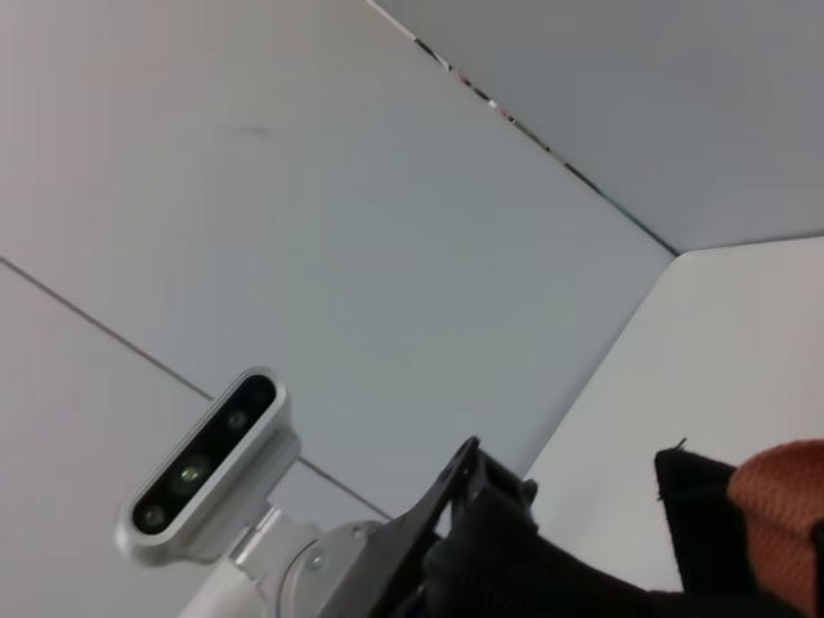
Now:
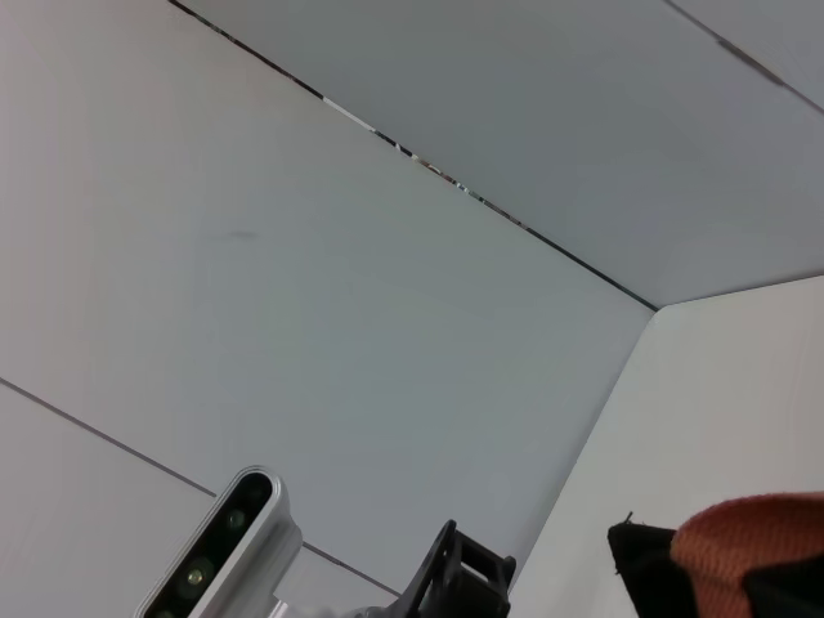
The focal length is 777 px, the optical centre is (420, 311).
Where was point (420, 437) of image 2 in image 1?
[422, 361]
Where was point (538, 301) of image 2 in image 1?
[557, 235]
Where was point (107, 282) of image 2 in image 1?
[114, 170]
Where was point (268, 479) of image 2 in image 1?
[272, 383]
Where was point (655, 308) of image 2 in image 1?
[677, 253]
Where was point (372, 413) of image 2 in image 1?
[376, 333]
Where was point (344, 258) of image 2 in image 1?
[361, 169]
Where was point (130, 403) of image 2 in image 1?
[131, 297]
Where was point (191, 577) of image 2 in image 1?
[185, 474]
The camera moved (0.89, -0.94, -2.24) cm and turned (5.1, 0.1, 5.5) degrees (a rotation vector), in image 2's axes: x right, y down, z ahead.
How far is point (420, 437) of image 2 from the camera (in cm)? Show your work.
Match in image 1: (422, 361)
Lens distortion: small
Without the rotation = (422, 361) rotated by (-5.1, -0.1, -5.5) degrees = (429, 431)
Shift in x = 429 - 420 = 9 px, too small to triangulate
Depth ~ 79.6 cm
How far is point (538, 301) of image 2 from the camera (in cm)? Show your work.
Match in image 1: (557, 235)
Lens distortion: small
Without the rotation = (557, 235) rotated by (-5.1, -0.1, -5.5) degrees = (550, 292)
Shift in x = 550 - 538 = 12 px
Pixels from centre = 550 - 420 = 130 px
Depth = (focal length * move right - pixels from centre * move ahead) / shift = (777 * 0.89 - 130 * (-2.24)) / 12 = (691.53 - (-291.2)) / 12 = 982.73 / 12 = 81.9 cm
